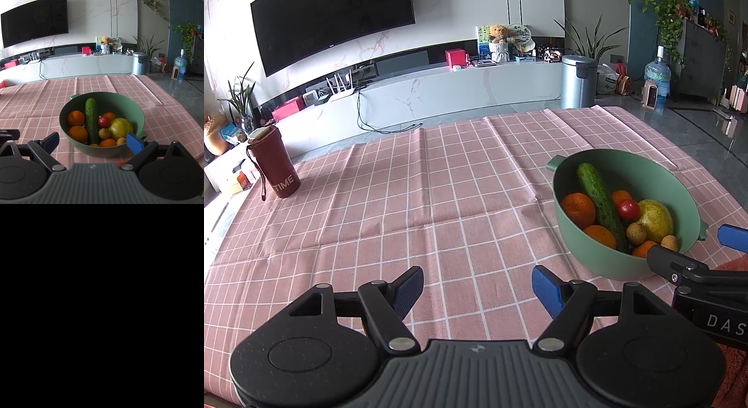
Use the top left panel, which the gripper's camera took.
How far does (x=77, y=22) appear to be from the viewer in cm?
156.4

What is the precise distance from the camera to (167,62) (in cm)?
220.7

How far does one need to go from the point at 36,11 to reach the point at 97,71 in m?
1.452

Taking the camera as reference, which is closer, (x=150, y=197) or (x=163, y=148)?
(x=150, y=197)

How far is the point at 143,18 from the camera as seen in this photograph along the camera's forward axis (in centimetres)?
168.1

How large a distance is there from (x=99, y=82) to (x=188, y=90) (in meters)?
1.666

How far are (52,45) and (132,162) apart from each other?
2.079m

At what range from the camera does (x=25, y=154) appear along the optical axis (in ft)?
0.227

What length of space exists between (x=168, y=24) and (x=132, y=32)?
0.924 metres

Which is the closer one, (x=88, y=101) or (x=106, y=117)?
(x=106, y=117)

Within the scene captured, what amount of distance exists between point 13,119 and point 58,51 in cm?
174.6

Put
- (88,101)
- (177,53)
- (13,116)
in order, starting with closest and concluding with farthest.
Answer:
(88,101) → (13,116) → (177,53)

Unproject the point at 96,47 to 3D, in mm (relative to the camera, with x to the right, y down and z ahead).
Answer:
(-86, -934, 1873)

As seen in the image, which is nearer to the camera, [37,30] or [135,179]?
[135,179]

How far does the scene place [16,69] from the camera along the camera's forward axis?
4.952ft

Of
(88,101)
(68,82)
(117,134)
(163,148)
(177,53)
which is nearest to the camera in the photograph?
(163,148)

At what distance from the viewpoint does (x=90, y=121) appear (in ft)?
0.924

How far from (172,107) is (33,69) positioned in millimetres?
1878

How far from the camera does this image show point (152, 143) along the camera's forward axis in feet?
0.272

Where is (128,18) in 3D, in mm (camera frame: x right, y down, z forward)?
(490, -1459, 1644)

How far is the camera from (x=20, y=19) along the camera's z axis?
1.193 m

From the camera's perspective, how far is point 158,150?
3.14 inches

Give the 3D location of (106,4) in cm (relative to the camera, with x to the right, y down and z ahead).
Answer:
(10.7, -161.6, 146.3)
